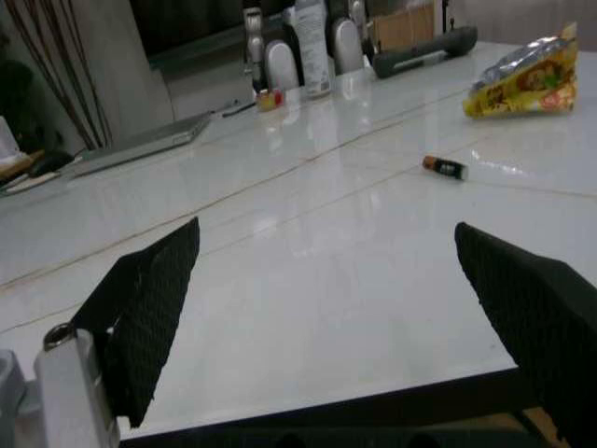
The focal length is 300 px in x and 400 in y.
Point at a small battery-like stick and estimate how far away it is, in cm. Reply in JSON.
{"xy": [443, 168], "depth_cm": 27.4}
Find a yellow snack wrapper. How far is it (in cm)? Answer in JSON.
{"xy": [522, 84], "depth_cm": 33.5}
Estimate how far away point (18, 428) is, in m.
0.067
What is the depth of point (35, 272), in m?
0.350
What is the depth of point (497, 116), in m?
0.350
